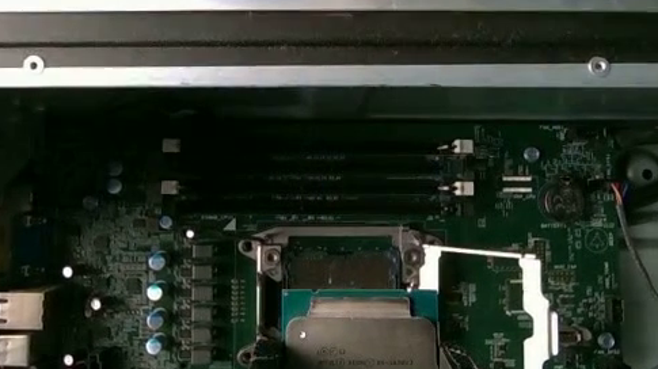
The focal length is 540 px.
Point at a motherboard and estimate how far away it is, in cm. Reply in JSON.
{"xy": [181, 232], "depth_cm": 27.3}
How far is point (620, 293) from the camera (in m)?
0.285
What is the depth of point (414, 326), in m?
0.147
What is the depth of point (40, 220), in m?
0.271
